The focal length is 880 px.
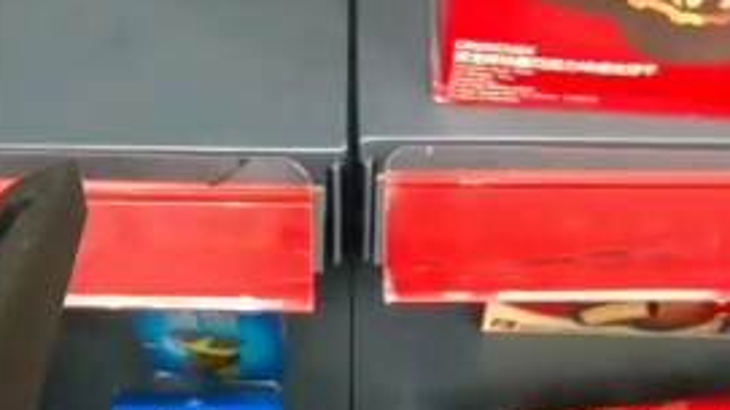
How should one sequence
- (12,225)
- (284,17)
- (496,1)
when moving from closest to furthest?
(12,225) → (496,1) → (284,17)

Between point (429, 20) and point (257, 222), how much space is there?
85 millimetres

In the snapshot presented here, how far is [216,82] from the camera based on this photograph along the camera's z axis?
26.1 cm

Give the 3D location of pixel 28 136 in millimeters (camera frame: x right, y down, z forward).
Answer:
(-95, -19, 248)

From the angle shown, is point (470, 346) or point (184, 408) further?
point (470, 346)

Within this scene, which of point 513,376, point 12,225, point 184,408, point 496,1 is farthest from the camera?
point 513,376

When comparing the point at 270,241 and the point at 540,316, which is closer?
the point at 270,241

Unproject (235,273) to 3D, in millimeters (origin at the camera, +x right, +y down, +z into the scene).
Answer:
(-36, 19, 247)

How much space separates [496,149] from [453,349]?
1.335 feet

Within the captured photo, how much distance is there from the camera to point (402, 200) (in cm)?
24.2

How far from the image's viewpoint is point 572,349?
629mm

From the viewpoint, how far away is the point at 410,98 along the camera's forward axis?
0.831ft

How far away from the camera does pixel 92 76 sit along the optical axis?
263 mm

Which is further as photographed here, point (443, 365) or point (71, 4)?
point (443, 365)

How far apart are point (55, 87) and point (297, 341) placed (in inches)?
15.70

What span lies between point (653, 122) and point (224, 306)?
131mm

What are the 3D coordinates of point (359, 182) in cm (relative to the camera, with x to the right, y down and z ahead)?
(-0.2, -0.6, 25.1)

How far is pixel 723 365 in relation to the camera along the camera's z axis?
2.028 ft

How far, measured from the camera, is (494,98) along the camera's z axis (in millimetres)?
247

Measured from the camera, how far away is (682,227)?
0.809 ft

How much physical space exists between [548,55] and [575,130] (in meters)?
0.02

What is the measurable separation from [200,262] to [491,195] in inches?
3.27

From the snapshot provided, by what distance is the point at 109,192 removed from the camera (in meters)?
0.24
